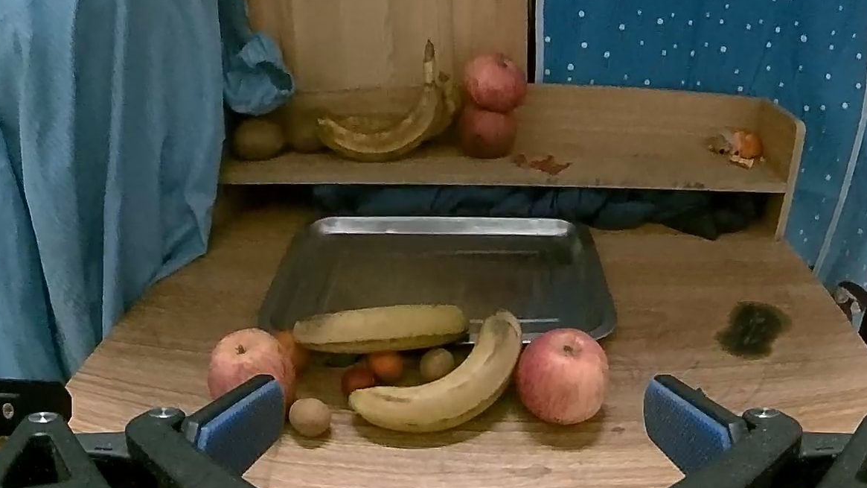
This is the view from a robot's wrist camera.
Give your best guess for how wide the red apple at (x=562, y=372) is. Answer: That'd be about 6.1 cm.
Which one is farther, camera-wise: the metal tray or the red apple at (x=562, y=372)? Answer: The metal tray is further away.
